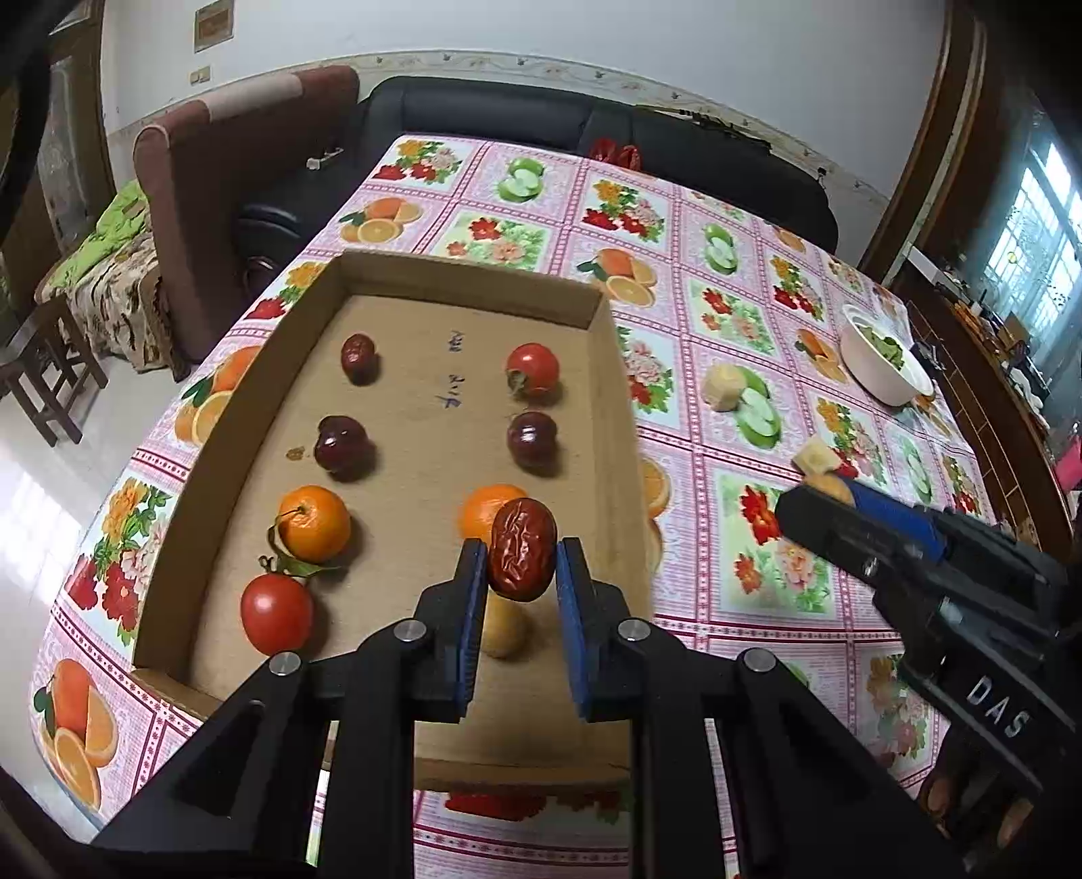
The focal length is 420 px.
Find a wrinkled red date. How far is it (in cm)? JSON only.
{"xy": [524, 526], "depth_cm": 11.9}
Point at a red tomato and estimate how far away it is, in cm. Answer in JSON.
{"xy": [276, 606], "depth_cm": 13.1}
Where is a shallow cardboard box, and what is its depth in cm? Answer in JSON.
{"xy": [520, 733], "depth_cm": 14.4}
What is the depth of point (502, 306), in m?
0.300
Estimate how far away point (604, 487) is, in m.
0.219
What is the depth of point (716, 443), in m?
0.267
